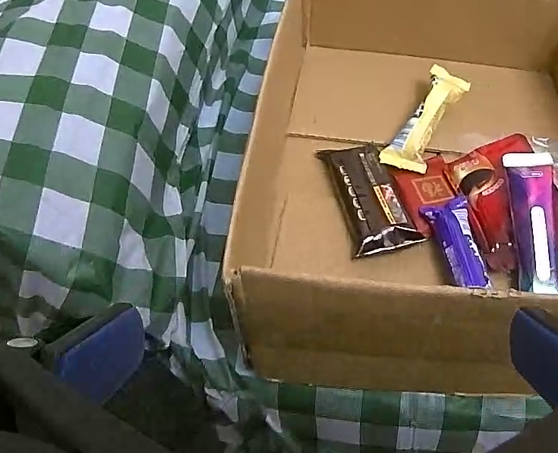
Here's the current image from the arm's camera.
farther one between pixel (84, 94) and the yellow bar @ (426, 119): The yellow bar @ (426, 119).
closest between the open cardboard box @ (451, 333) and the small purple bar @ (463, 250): The open cardboard box.
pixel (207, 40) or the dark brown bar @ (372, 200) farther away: Pixel (207, 40).
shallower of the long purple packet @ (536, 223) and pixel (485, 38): The long purple packet @ (536, 223).
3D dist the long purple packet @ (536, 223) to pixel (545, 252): 24 millimetres.
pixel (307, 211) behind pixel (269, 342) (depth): 98 millimetres.
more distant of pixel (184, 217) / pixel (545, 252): Pixel (184, 217).
